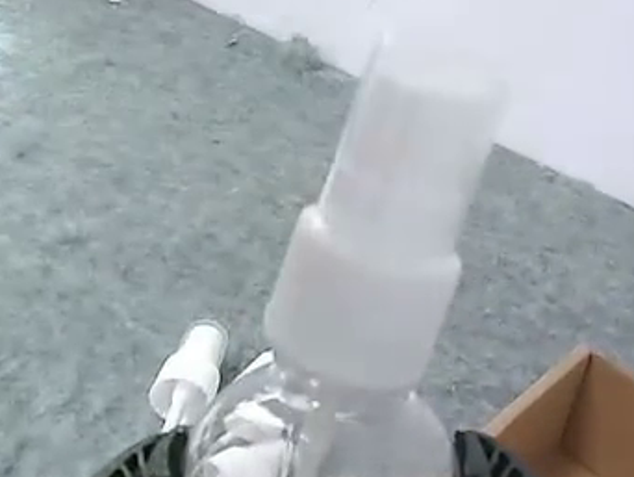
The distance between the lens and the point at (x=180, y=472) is one hundred fourteen millimetres.
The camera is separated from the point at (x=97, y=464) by three hundred seven millimetres.
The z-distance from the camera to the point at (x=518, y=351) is three hundred eighty-two millimetres.
